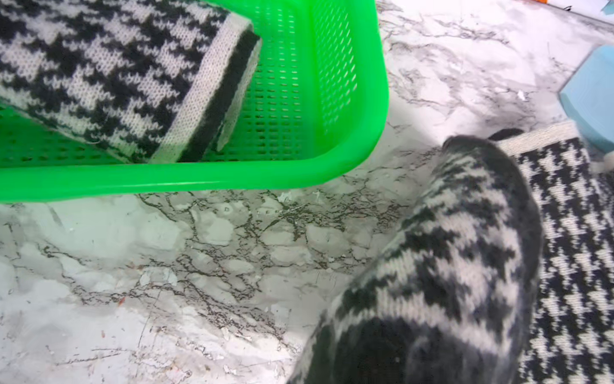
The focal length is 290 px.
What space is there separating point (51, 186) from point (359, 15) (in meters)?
0.203

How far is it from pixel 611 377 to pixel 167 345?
31.1 centimetres

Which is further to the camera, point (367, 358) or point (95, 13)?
point (95, 13)

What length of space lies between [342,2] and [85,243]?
26.1 cm

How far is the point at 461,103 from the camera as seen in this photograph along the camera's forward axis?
0.302 meters

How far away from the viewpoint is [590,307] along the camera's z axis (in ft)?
0.645

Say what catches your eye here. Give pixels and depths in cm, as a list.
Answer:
- scarf [564, 249]: 21.0 cm

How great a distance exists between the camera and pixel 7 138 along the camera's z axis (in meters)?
0.245

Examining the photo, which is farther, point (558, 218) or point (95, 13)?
point (558, 218)

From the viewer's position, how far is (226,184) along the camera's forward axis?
161 millimetres

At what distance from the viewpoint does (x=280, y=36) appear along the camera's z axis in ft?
0.951

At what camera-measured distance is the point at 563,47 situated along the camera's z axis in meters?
0.341

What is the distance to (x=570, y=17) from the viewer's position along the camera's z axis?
356 mm

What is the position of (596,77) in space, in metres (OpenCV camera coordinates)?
(0.366, -0.135, 0.324)

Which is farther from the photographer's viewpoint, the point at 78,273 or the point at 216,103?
the point at 78,273

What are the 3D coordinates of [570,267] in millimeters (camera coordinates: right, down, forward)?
(201, 54, 205)

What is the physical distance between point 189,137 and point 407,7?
11.65 inches

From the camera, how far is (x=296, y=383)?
0.071 meters
